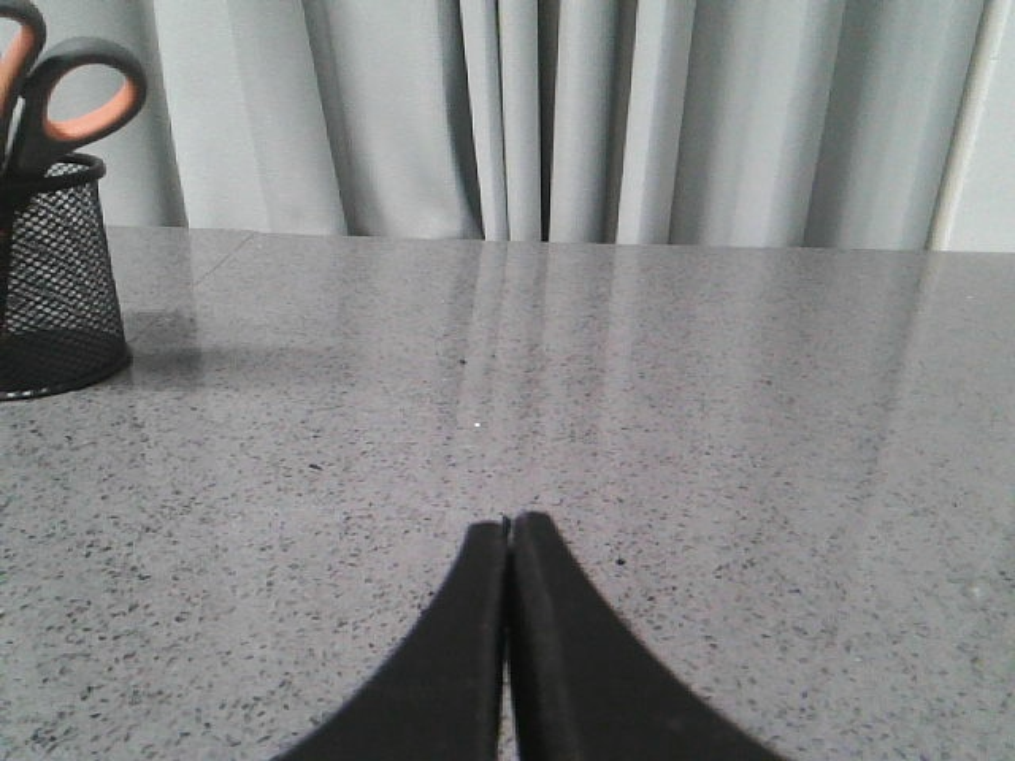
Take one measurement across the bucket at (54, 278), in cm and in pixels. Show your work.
True span ≈ 9.6 cm
Edges: (38, 179), (66, 390)
Span in pixels = √((66 − 38)² + (390 − 179)²) = 213 px
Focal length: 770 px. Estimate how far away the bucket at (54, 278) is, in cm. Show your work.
Depth = focal length × true span / span in pixels = 770 × 9.6 / 213 = 34.7 cm
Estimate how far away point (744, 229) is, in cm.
67.7
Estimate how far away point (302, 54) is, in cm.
60.3
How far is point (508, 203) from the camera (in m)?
0.647
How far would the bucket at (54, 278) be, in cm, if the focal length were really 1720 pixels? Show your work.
Depth = focal length × true span / span in pixels = 1720 × 9.6 / 213 = 77.5 cm
